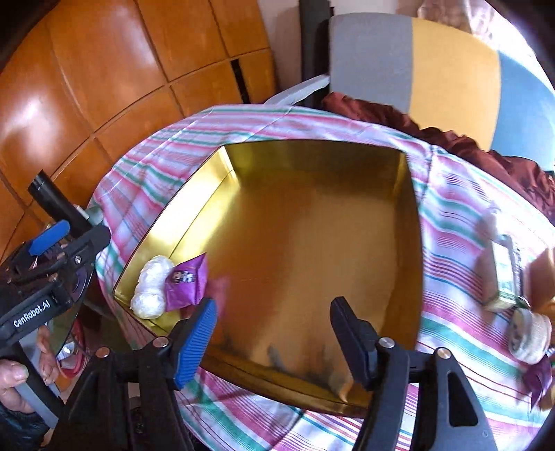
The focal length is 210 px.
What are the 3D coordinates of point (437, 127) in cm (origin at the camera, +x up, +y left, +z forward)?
(45.4, -65.3, 55.8)

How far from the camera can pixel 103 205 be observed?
1.361ft

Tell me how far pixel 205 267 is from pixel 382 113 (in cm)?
52.6

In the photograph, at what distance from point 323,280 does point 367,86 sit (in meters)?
0.896

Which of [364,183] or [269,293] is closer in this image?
[269,293]

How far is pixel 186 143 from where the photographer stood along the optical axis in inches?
19.56

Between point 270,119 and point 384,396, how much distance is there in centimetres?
52.9

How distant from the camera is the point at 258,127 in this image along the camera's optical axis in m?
0.436

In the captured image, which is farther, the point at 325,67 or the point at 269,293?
the point at 325,67

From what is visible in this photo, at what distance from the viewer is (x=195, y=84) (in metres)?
0.752

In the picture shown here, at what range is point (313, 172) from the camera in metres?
0.295

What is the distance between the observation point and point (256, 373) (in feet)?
0.526

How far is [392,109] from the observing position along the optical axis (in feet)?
1.270

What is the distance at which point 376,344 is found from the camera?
0.231ft

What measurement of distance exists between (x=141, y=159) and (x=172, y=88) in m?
0.448

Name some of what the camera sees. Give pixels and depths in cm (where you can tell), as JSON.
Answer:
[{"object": "round roll", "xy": [529, 335]}, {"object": "box", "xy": [413, 243], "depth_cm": 15.7}, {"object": "green-and-white carton", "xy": [506, 273]}]

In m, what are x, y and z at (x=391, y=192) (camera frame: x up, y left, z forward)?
(0.064, -0.155, 0.242)

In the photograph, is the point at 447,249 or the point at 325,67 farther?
the point at 325,67
